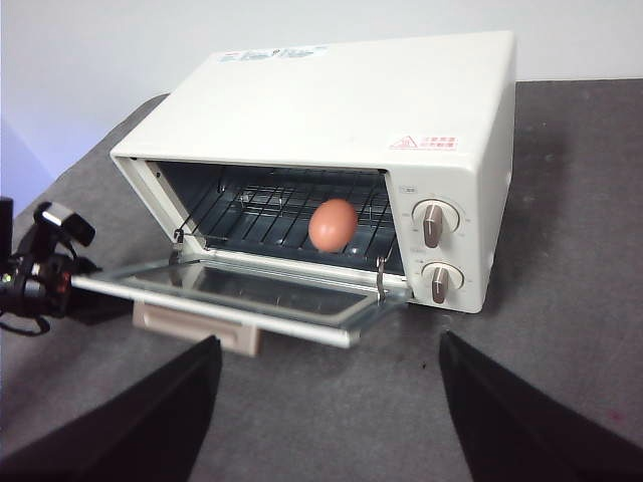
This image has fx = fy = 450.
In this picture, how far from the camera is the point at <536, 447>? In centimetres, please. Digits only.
7.5
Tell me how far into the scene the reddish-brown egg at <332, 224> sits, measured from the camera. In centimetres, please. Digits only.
41.8
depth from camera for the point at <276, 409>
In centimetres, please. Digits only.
44.0
